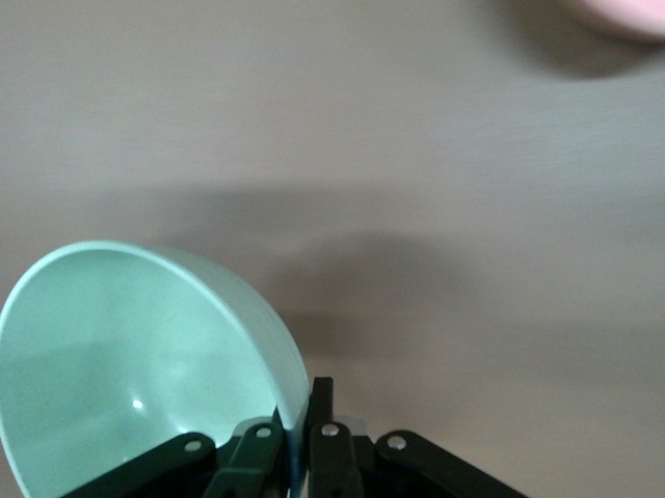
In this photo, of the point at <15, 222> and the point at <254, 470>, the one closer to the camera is the point at <254, 470>.
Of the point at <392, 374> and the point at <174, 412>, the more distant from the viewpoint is the point at <392, 374>.
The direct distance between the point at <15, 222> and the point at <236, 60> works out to 19.9 centimeters.
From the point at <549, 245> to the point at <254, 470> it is 20.6 centimeters.
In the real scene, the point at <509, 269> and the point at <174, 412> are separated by 20.0 centimeters, point to point.
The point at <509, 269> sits 23.7 centimeters from the camera.
